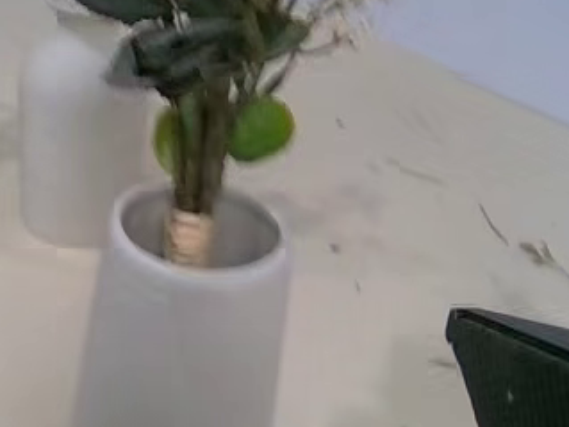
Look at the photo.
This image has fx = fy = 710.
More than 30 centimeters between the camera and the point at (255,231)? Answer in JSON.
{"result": false}
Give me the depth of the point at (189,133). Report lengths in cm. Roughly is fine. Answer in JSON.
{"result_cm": 21}
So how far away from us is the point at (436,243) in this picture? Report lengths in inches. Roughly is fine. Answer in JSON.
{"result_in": 19}
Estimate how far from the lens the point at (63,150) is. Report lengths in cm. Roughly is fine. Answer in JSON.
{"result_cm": 38}
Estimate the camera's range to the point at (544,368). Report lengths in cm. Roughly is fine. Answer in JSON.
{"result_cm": 8}
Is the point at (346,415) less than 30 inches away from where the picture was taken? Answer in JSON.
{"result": true}
